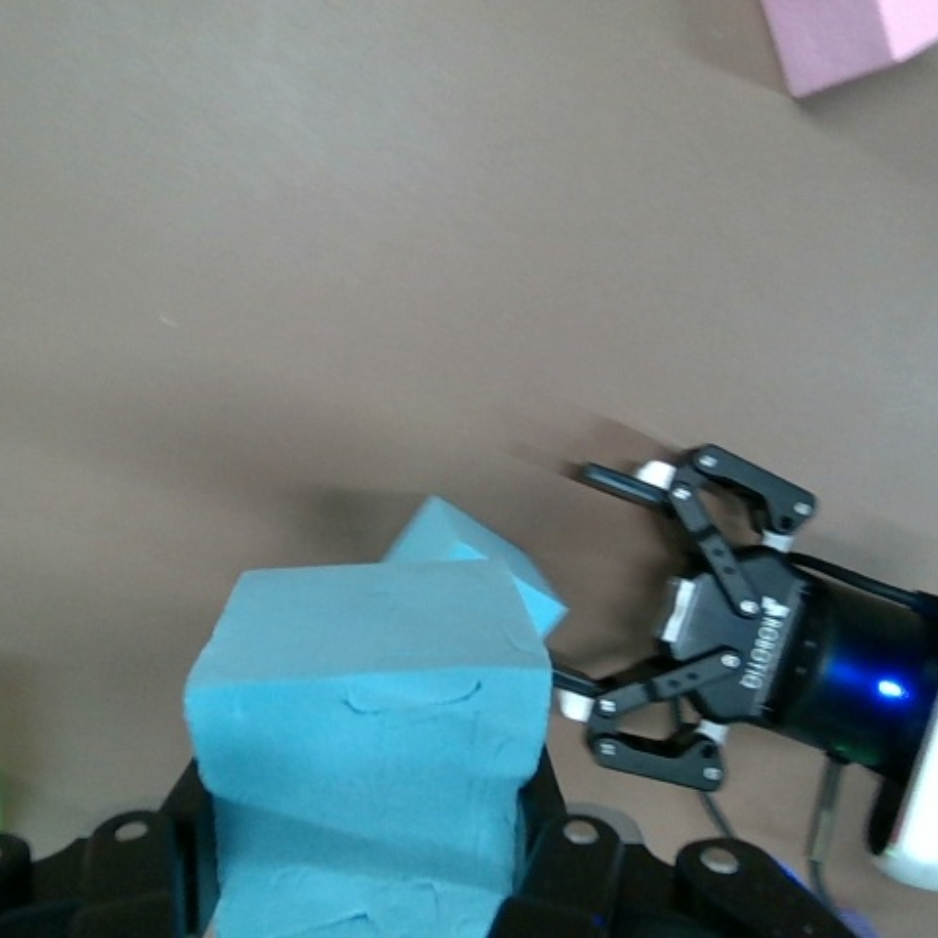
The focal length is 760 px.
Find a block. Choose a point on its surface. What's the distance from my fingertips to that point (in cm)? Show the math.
Where the fingertips would meet: pixel (376, 763), depth ≈ 16.4 cm
Block: pixel (368, 702), depth ≈ 12.7 cm
Ahead = object depth - fingertip depth = 12.7 - 16.4 = -3.7 cm
Right of the fingertips ≈ 0.1 cm
Down from the fingertips ≈ -2.4 cm
Straight-line distance = √(ahead² + right² + down²) = √((-3.7)² + 0.1² + (-2.4)²) = 4.4 cm
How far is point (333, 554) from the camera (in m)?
0.369
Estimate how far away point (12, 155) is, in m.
0.297
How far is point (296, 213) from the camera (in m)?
0.321
